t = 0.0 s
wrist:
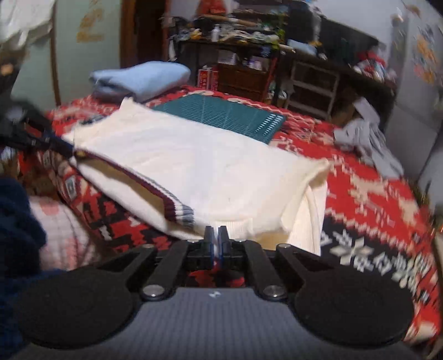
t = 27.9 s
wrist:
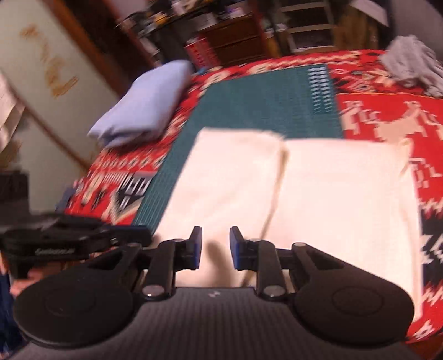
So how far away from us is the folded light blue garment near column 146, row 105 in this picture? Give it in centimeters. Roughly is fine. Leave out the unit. 42
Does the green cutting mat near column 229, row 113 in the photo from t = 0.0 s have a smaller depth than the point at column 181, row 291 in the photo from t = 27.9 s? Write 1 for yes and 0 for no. 0
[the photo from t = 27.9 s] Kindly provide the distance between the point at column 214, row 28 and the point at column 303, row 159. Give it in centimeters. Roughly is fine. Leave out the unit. 173
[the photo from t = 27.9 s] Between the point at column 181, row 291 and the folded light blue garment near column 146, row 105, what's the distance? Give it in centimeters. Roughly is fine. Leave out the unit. 44
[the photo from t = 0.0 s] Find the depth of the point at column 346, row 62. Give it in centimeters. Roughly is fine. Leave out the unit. 113
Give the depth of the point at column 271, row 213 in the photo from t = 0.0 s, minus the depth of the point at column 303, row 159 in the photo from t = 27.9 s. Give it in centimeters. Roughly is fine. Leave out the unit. -5
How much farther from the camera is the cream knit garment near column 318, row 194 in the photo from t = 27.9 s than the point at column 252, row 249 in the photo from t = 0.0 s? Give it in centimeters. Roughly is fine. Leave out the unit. 10
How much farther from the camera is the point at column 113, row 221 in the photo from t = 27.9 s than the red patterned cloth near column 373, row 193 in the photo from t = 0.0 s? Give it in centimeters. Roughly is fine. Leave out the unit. 8
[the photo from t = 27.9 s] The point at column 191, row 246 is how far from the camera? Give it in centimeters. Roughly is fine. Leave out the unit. 10
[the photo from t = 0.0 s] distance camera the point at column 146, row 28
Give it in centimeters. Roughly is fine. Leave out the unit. 213
